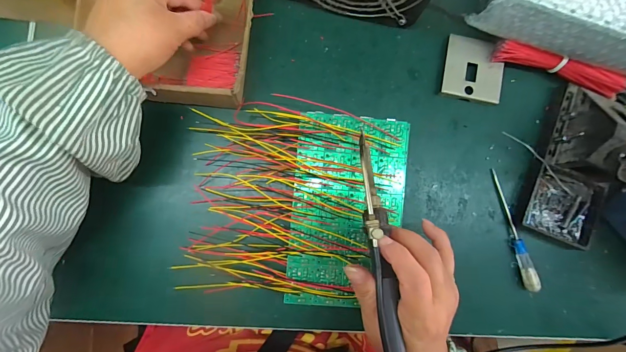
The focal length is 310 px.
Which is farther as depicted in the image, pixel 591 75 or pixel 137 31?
pixel 591 75

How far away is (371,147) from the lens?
0.963 feet

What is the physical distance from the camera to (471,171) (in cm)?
33.0

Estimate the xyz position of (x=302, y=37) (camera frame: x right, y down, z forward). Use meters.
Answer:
(-0.011, -0.146, 0.328)

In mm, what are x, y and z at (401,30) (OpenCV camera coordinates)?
(96, -158, 337)

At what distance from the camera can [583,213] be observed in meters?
0.327

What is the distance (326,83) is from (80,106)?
0.703ft

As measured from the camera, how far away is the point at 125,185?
0.310 m

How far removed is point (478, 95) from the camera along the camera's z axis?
32.8cm

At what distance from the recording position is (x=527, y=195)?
12.88 inches

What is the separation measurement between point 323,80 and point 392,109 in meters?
0.079

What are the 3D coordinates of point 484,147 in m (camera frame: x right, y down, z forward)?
(0.184, -0.030, 0.333)

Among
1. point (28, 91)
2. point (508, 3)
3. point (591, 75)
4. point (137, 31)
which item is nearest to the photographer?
point (28, 91)

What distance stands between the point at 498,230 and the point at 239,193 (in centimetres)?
27.4

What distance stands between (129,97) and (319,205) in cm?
17.6

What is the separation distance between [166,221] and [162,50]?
167 mm

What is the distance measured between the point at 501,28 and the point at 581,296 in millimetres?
295

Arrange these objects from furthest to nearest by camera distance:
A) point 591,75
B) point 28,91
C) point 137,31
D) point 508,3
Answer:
point 591,75, point 508,3, point 137,31, point 28,91

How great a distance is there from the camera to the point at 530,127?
34.3 centimetres

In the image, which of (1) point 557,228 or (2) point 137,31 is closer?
(2) point 137,31

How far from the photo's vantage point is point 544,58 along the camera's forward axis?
32.3 cm

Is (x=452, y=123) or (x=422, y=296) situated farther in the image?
(x=452, y=123)

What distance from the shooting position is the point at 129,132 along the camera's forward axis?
0.789ft
